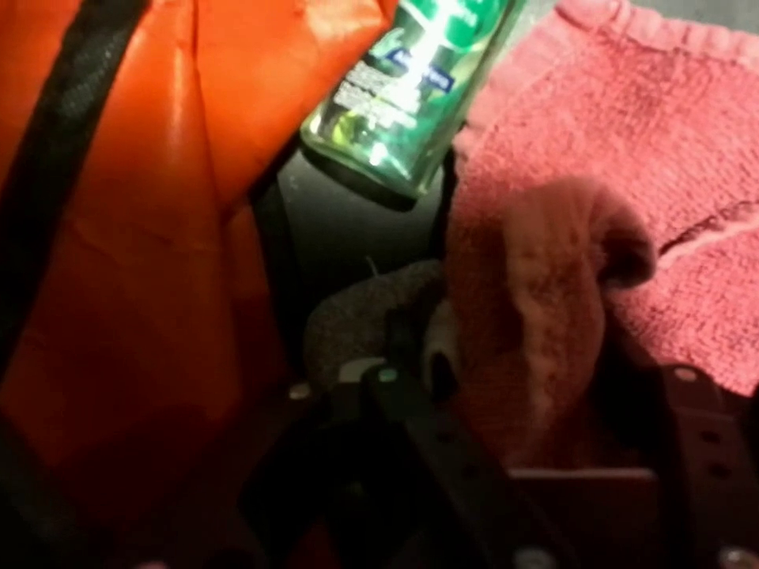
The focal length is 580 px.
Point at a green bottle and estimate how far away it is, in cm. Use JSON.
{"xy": [382, 125], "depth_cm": 15.4}
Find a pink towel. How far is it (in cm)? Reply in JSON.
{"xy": [670, 109], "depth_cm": 15.0}
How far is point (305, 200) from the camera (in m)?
0.17
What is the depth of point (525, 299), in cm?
14.1
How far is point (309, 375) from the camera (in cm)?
17.3
